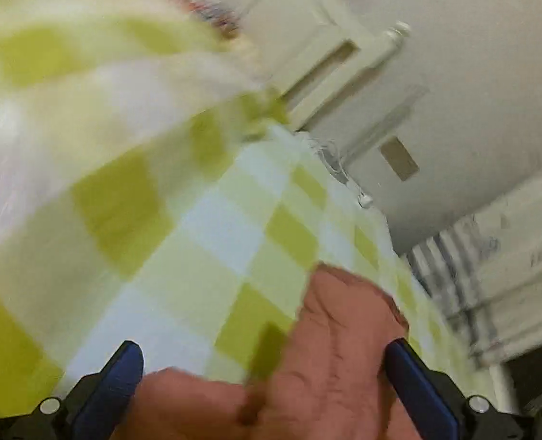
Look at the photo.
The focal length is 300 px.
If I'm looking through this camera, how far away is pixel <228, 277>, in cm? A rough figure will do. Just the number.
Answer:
19
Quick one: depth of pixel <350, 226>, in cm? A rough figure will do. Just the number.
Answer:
39
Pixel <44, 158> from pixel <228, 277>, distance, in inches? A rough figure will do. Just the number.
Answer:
5
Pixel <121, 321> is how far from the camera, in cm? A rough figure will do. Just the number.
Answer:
13
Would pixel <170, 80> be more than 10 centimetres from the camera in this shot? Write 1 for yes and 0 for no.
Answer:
1
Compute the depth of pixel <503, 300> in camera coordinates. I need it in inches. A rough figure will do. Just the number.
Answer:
27
